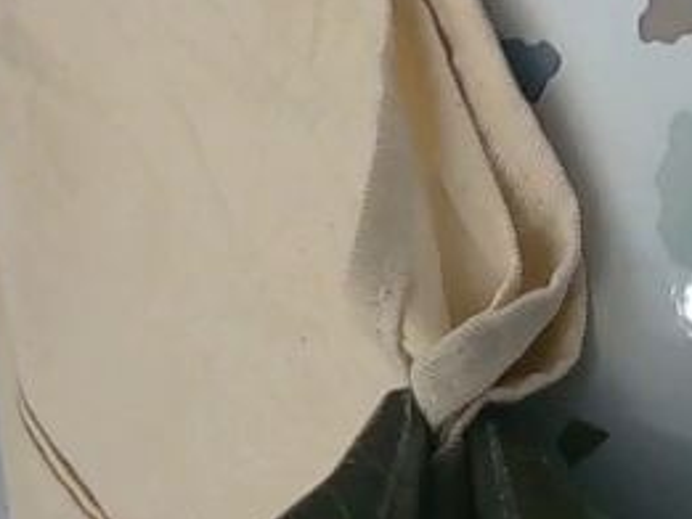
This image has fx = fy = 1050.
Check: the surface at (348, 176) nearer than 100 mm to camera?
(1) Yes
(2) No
(2) No
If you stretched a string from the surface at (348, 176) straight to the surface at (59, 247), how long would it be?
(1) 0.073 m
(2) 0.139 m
(2) 0.139 m
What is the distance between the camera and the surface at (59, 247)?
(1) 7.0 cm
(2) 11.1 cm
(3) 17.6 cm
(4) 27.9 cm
(4) 27.9 cm
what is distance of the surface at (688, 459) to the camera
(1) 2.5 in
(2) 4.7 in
(2) 4.7 in
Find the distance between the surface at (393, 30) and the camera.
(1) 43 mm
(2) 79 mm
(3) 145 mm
(3) 145 mm
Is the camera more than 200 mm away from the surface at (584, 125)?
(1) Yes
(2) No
(2) No
